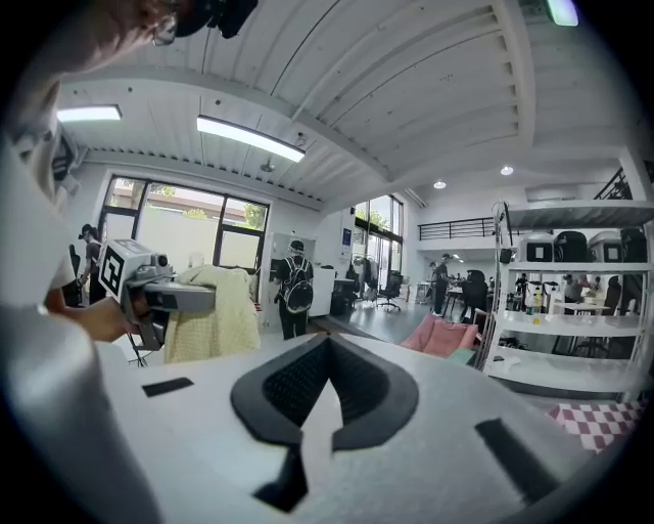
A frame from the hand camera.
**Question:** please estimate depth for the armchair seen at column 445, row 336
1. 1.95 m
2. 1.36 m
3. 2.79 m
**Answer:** 2.

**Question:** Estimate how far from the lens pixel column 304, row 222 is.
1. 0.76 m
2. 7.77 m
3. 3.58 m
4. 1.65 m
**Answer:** 3.

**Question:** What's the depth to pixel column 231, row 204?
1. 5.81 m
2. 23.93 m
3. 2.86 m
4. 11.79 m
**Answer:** 3.

